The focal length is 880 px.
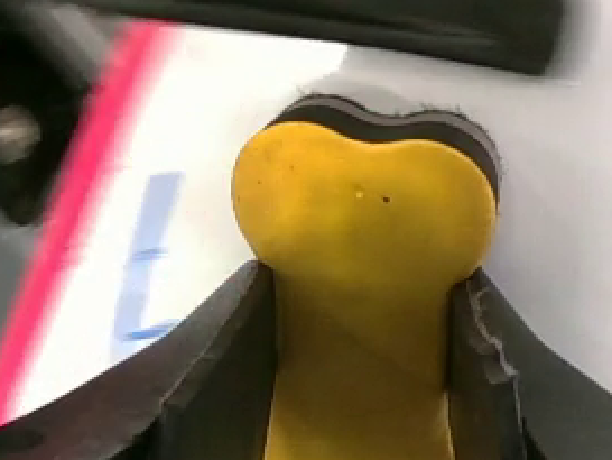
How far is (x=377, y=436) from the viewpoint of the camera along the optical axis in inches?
5.68

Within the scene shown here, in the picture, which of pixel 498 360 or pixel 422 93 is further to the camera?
pixel 422 93

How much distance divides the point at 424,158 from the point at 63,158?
229 mm

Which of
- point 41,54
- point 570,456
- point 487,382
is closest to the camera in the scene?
point 570,456

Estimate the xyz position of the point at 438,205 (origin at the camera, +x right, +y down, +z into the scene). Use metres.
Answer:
(0.020, -0.004, 0.128)

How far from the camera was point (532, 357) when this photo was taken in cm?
10.1

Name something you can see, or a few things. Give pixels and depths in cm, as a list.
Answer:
- yellow bone-shaped eraser [359, 313]: 13.8 cm

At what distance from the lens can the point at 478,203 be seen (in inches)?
5.07

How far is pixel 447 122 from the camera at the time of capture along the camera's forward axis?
138mm

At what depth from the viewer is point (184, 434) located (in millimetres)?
91

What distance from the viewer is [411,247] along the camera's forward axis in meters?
0.132

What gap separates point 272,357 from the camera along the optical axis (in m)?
0.145

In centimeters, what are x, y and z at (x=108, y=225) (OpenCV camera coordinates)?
(-3.7, -0.1, 17.2)

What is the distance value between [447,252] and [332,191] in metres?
0.019

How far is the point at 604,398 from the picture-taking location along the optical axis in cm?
8.9

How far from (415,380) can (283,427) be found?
24mm

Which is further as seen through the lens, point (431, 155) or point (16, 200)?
point (16, 200)
